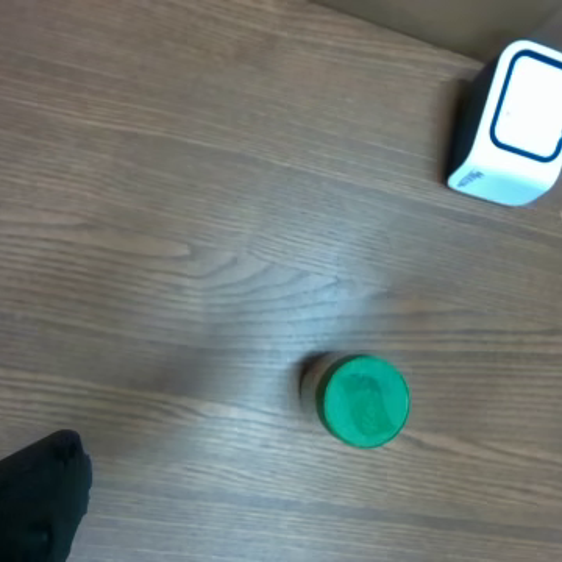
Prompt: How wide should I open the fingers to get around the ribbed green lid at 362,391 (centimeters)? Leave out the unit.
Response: 6.7

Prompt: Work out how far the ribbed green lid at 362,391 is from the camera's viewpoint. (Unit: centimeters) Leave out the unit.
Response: 36.6

